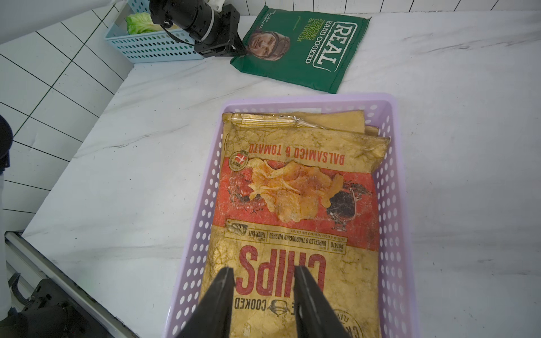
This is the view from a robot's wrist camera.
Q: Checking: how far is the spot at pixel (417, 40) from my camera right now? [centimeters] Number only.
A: 37.8
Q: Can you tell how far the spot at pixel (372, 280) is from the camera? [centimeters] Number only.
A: 22.3
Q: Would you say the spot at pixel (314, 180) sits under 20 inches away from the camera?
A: yes
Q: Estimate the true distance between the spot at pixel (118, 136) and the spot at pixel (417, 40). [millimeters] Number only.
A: 709
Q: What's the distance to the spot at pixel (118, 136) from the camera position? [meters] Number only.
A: 0.487
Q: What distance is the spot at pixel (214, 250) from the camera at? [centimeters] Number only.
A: 24.5
